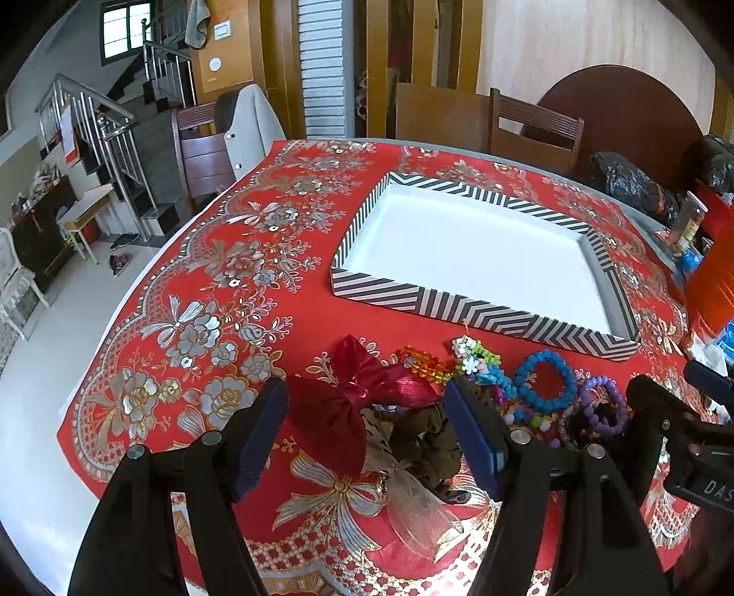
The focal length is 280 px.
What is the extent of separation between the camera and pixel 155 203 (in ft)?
5.371

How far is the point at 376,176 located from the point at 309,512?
1.570ft

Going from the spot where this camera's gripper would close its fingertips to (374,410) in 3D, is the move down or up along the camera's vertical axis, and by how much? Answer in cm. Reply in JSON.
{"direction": "down", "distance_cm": 3.4}

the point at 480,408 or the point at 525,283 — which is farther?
the point at 525,283

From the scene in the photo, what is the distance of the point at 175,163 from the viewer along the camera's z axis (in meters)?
1.679

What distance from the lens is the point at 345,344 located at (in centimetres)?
20.8

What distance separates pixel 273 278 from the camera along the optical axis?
28.8 centimetres

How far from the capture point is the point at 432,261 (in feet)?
0.989

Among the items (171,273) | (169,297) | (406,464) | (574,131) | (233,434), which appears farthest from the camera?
(574,131)

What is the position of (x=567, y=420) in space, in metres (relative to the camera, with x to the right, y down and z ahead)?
(0.163, 0.092, 0.175)

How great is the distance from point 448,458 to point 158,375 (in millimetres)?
255

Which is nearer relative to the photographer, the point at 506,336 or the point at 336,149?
the point at 506,336

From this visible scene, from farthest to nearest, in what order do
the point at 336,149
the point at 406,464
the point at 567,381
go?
the point at 336,149 > the point at 567,381 > the point at 406,464

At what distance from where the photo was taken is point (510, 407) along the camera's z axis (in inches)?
7.66

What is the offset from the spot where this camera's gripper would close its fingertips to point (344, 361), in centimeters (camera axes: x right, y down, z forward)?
(-1.6, 0.4, 6.9)

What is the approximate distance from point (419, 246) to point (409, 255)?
21 millimetres

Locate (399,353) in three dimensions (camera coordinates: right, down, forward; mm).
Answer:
(26, 37, 229)

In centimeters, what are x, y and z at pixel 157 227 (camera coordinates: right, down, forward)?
(-160.3, -61.8, 164.9)

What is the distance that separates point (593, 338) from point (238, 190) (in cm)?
55.8

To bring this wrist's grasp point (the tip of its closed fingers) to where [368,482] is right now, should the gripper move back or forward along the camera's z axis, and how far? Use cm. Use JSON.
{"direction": "forward", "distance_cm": 3.2}

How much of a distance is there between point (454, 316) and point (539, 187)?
1.483 feet

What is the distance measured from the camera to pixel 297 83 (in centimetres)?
87.1

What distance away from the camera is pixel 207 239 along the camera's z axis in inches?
13.47

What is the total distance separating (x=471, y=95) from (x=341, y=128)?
22.00 inches

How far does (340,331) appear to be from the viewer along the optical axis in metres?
0.244

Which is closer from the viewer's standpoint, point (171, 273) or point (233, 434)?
point (233, 434)

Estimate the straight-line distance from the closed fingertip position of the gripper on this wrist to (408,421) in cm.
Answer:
6.5
